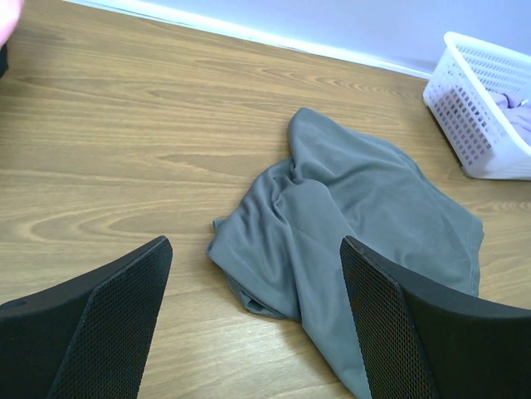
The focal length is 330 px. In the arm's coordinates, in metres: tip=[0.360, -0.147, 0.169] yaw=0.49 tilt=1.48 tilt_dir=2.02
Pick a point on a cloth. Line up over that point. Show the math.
Cloth: at (345, 183)
Going straight down, the gripper lands at: (194, 323)
Offset right in the image ≈ 0.153 m
Offset up in the image ≈ 0.166 m
Image right, in the arm's axes = (cos(yaw), sin(yaw)) = (cos(0.49), sin(0.49)) = (0.882, 0.471)
Image up, in the arm's axes = (-sin(yaw), cos(yaw)) = (-0.471, 0.882)
Move = offset right · image right + offset up · image up = 0.153 · (0.882, 0.471) + 0.166 · (-0.471, 0.882) = (0.057, 0.218) m
New position = tip + move = (0.360, -0.147) + (0.057, 0.218) = (0.417, 0.071) m
Distance to move = √(0.057² + 0.218²) = 0.225 m
Already lined up (within 0.02 m)? 0.225 ≥ 0.02, so no
